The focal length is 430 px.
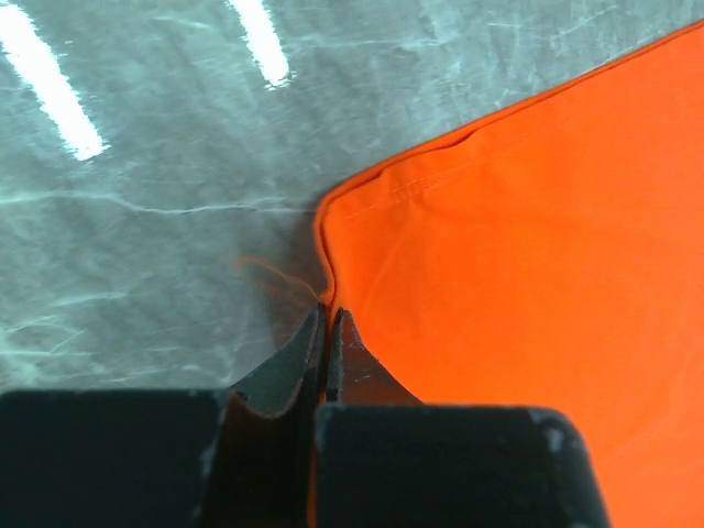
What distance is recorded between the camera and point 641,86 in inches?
8.94

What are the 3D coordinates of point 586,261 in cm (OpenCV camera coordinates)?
(14.7, -0.3, 26.7)

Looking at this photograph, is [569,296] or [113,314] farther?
[569,296]

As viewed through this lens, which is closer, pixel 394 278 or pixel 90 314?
pixel 90 314

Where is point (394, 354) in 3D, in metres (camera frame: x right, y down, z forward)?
(0.025, 0.050, 0.244)

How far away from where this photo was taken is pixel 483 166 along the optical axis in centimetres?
21.4

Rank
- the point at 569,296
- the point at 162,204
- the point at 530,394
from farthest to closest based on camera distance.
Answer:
the point at 530,394 > the point at 569,296 > the point at 162,204

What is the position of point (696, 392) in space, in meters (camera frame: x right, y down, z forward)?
(0.308, 0.111, 0.379)

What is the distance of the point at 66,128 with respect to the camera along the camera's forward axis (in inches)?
6.01

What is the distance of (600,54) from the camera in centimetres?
21.1

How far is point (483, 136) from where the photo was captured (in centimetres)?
20.8

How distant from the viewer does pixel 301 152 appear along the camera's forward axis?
184 mm

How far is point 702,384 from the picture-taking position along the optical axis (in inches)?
14.82

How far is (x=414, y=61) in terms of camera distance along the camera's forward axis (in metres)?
0.183

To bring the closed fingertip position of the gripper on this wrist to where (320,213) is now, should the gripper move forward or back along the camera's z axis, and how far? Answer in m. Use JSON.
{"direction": "forward", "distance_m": 0.047}

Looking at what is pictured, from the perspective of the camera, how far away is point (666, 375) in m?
0.350

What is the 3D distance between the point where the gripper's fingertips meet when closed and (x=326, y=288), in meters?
0.064

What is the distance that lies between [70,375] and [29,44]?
0.132 m

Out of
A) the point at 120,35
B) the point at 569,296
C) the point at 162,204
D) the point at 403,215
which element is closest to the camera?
the point at 120,35

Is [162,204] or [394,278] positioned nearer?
[162,204]

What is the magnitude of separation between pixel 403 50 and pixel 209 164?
3.69 inches

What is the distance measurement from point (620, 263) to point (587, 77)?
0.414 ft

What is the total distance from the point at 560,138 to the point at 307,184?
13.6cm

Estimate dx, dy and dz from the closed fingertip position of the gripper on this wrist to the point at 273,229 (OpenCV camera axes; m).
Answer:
(-0.029, -0.034, 0.043)

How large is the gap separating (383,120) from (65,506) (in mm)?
183

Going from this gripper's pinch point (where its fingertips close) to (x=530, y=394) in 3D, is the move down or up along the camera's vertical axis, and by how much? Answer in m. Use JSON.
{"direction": "down", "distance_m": 0.072}

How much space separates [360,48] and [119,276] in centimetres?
13.7
